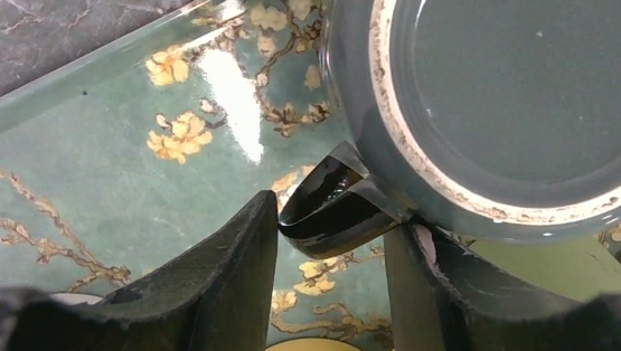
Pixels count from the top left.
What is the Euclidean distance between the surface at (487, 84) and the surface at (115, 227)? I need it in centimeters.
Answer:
17.5 cm.
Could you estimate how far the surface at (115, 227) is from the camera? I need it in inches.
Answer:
8.5 in.
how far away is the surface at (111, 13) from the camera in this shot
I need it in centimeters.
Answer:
18.1 cm.
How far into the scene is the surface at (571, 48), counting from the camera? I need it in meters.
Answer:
0.091 m.
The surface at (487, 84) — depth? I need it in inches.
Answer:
3.6 in.
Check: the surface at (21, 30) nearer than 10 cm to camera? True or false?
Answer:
False.
